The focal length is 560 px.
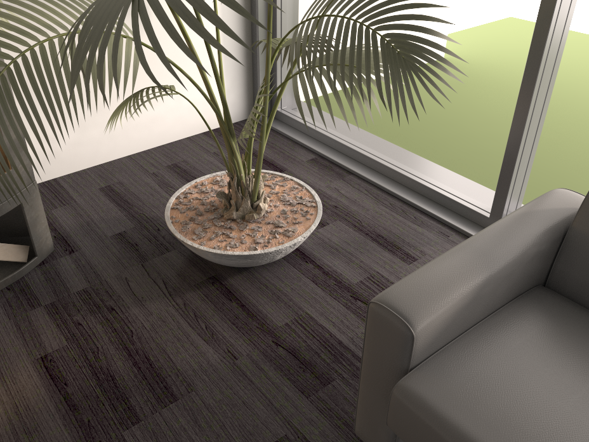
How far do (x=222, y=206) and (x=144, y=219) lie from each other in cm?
45

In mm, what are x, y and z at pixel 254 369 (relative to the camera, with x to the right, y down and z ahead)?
(-126, 469, 1797)

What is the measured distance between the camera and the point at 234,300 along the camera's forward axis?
2060 mm

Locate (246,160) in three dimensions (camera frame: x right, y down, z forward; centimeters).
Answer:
(-18, -23, 215)

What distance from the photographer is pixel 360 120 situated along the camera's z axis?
340 cm

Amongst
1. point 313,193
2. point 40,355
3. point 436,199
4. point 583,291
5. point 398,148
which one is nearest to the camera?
point 583,291

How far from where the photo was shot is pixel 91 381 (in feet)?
5.73

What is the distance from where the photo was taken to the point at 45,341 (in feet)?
6.16

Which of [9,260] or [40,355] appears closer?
[40,355]

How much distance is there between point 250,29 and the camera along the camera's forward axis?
3122 mm

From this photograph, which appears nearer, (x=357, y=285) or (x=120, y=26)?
(x=120, y=26)

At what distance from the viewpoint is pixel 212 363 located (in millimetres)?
1813

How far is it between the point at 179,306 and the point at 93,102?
1.27 metres

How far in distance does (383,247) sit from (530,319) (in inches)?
37.1

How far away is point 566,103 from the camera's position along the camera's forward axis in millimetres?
3642

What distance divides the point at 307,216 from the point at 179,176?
2.95 feet

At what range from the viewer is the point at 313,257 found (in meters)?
2.28

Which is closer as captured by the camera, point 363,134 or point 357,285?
point 357,285

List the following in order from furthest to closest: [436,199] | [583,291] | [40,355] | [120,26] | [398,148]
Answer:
1. [398,148]
2. [436,199]
3. [40,355]
4. [583,291]
5. [120,26]

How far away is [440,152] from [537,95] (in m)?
0.99

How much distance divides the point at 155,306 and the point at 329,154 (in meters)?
1.35

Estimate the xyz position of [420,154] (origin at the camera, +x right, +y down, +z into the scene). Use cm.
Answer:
(68, -36, 304)

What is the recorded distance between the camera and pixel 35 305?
2019 mm
